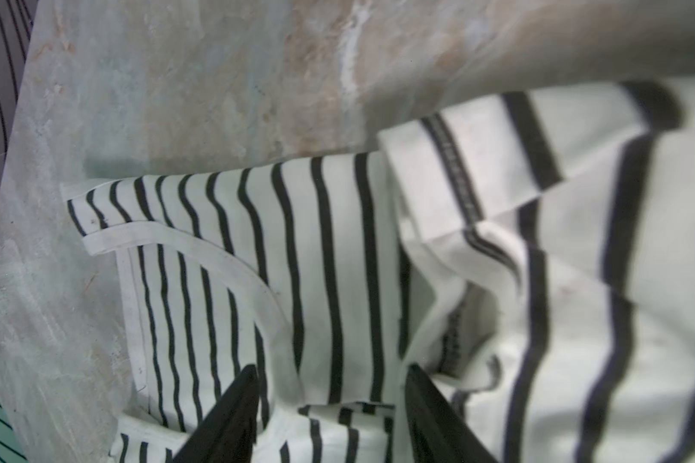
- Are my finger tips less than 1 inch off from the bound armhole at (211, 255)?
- Nope.
